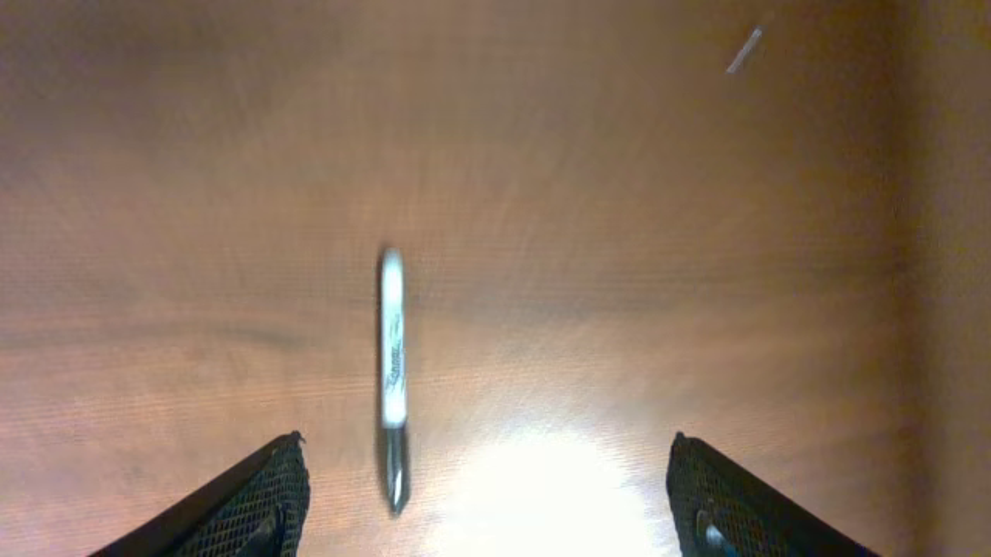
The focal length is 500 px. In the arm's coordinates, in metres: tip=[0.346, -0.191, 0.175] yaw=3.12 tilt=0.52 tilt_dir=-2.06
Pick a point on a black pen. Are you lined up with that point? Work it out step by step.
Black pen: pixel (394, 350)
Where the gripper would land: (408, 350)
Gap right in the picture ≈ -0.008 m
Gap up in the picture ≈ 0.001 m
Picture right, in the arm's axes = (cos(yaw), sin(yaw)) = (cos(3.12), sin(3.12)) = (-1.000, 0.022)
Picture up, in the arm's axes = (-sin(yaw), cos(yaw)) = (-0.022, -1.000)
Move = gap right × picture right + gap up × picture up = -0.008 × (-1.000, 0.022) + 0.001 × (-0.022, -1.000) = (0.008, -0.001) m
New position = tip + move = (0.346, -0.191) + (0.008, -0.001) = (0.354, -0.192) m
Length of the move = √(0.008² + (-0.001)²) = 0.008 m
Lined up (within 0.02 m)? 0.008 < 0.02, so yes
